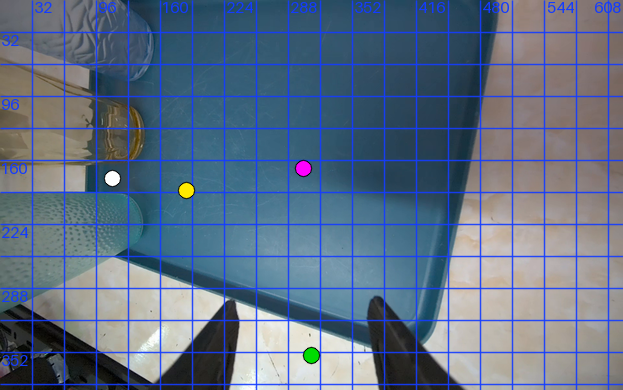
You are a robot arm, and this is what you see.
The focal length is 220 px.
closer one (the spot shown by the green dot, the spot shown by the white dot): spot shown by the green dot
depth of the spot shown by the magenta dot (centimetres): 19.3
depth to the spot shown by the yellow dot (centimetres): 22.8
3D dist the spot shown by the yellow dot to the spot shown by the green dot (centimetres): 19.5
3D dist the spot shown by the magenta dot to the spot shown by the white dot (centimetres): 23.3
